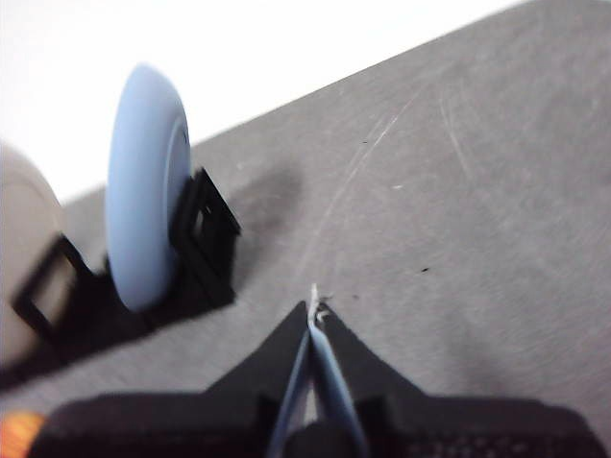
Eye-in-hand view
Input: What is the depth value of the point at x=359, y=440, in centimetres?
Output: about 7 centimetres
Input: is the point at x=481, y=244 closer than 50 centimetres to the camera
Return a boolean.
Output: true
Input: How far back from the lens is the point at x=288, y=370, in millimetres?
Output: about 88 millimetres
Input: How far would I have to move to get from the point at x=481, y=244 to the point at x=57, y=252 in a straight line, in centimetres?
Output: about 39 centimetres
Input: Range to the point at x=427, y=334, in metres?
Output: about 0.26 metres
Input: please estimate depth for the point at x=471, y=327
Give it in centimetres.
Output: about 25 centimetres
